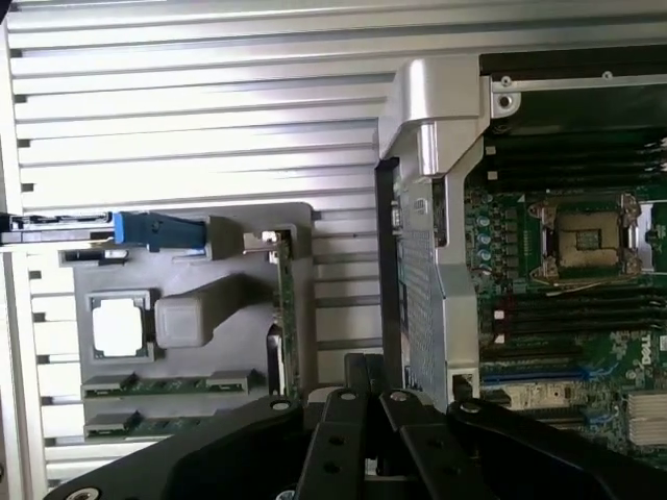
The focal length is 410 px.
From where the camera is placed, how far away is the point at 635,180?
13.68 inches

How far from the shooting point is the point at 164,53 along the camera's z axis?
365 mm

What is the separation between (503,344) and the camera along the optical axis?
0.355 metres

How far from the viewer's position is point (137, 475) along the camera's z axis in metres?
0.076

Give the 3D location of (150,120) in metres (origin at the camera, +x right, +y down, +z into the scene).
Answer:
(-0.165, -0.121, 0.367)

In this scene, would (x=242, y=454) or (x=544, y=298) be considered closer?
(x=242, y=454)

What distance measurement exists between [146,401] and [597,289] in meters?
0.415

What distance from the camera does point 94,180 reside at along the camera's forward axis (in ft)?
1.215

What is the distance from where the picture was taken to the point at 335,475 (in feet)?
0.240

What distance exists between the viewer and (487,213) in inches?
13.87

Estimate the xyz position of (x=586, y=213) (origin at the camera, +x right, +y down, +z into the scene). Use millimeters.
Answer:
(218, -36, 351)

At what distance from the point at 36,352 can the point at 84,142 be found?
7.90 inches

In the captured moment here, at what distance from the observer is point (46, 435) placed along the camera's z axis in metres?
0.380

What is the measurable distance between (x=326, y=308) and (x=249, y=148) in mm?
161

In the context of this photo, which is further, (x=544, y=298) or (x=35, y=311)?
(x=35, y=311)

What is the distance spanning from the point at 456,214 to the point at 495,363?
196 millimetres

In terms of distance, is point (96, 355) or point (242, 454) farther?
point (96, 355)

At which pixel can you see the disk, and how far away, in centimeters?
(156, 229), 24.0 centimeters
